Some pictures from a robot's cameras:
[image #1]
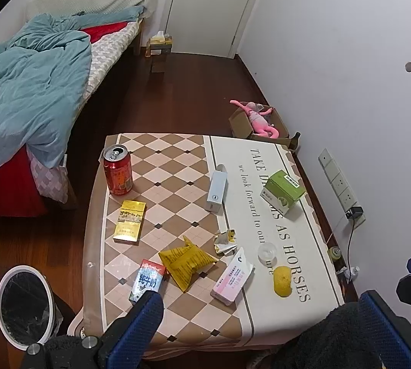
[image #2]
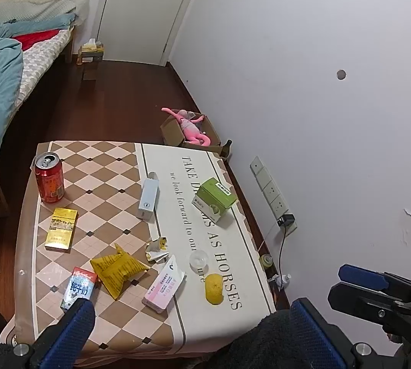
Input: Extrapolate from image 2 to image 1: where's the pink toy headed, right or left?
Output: right
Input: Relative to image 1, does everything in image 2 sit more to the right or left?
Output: left
